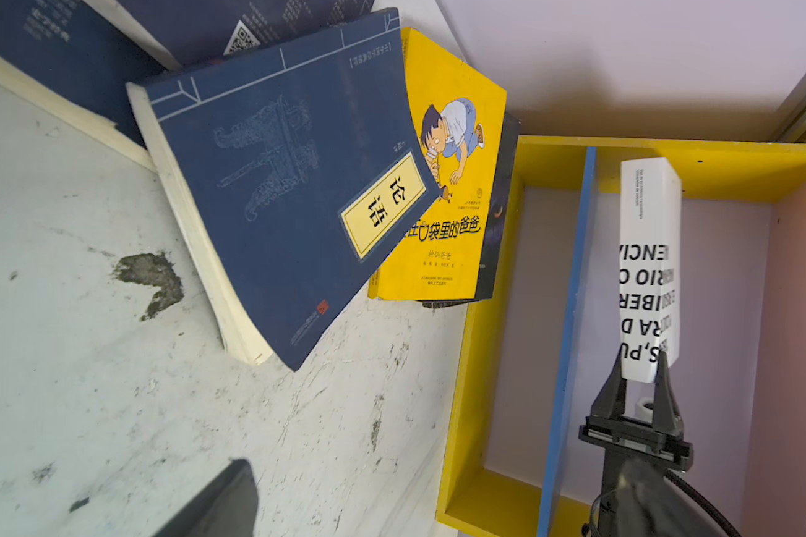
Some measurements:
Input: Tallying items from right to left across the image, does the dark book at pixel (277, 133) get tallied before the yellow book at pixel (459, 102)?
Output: No
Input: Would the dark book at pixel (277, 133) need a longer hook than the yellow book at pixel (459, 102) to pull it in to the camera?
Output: No
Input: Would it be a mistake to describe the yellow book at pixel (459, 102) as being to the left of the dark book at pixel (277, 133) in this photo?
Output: Yes
